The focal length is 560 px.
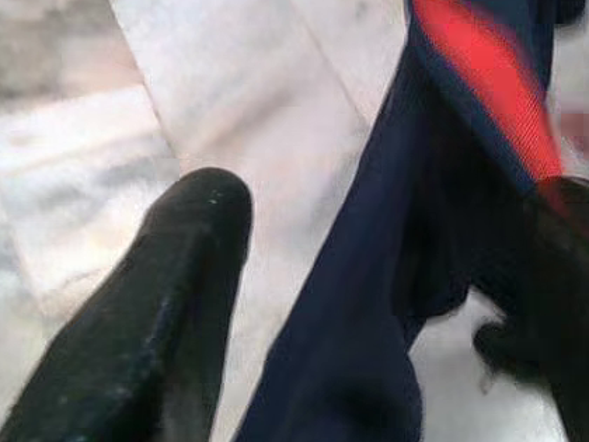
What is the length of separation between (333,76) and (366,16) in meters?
0.15

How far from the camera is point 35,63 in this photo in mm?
1031

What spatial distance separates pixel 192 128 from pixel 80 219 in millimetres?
230

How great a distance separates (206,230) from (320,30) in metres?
1.01

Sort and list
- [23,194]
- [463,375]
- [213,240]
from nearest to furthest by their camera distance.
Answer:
1. [213,240]
2. [463,375]
3. [23,194]

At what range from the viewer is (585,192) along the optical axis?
83 mm

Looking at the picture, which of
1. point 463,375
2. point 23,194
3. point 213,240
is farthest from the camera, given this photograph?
point 23,194

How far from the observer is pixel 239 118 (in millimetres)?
962

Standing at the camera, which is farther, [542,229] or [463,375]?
[463,375]

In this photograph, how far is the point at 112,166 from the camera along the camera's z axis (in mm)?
940

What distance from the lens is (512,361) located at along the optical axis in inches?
29.64

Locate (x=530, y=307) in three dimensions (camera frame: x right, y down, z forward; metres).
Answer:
(0.038, 0.014, 0.089)

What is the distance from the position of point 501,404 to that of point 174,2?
2.939 ft

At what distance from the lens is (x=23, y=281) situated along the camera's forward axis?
874mm

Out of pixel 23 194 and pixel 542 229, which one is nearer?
pixel 542 229

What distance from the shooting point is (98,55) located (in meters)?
1.03

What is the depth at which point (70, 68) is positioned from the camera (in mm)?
1022

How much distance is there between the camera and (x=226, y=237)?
8.5cm

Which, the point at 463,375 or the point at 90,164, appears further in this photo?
the point at 90,164

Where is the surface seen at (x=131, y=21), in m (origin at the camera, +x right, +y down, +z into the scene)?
(-0.306, -0.375, 1.056)

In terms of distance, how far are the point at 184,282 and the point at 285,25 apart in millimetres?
1033

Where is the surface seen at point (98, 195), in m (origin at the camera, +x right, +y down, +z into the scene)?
(-0.310, -0.042, 0.922)
